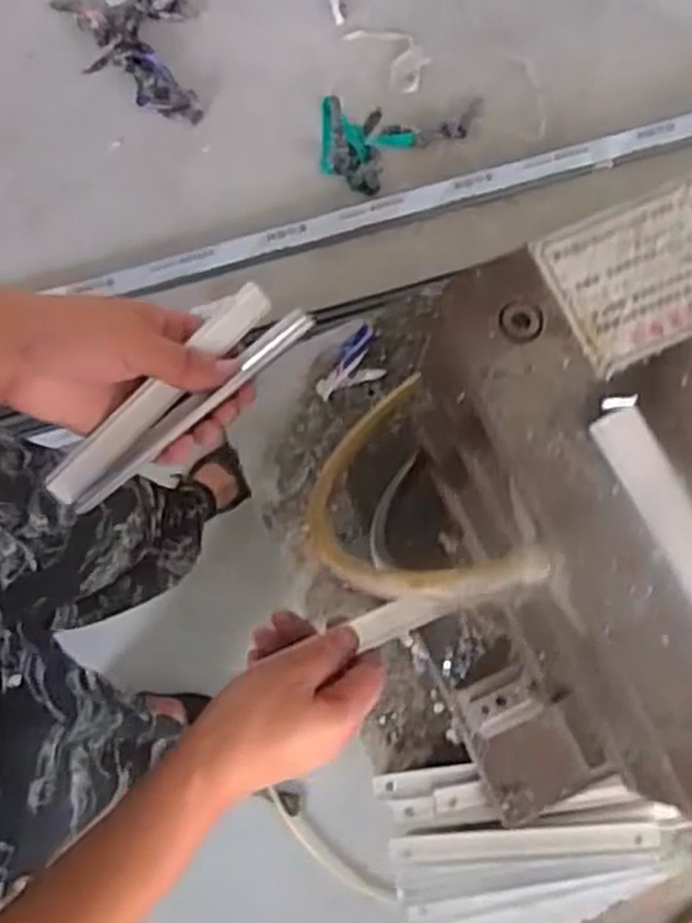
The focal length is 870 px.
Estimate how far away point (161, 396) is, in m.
0.473
